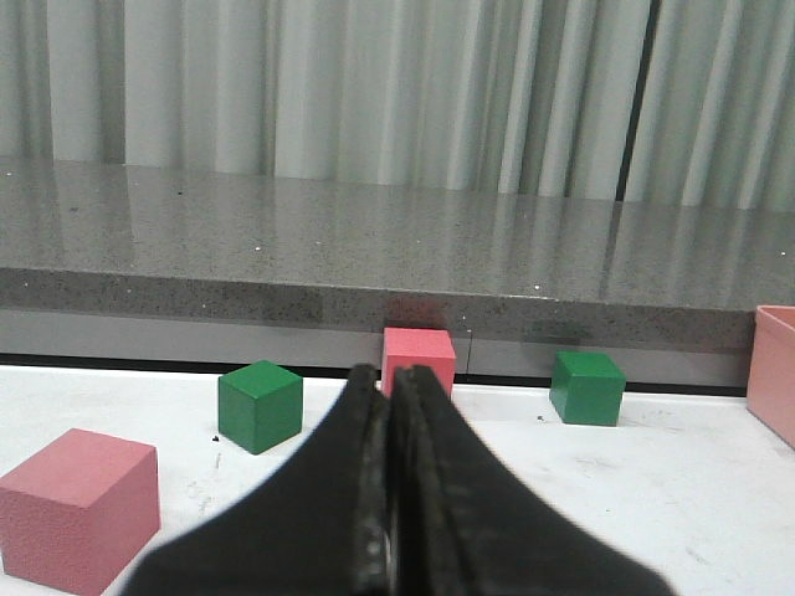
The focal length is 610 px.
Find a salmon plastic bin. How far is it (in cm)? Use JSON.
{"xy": [772, 381], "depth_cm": 55.8}
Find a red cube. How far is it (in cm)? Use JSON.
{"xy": [78, 503], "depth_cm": 31.5}
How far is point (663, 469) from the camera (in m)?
0.49
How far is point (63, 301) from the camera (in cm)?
56.3
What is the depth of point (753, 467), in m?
0.50
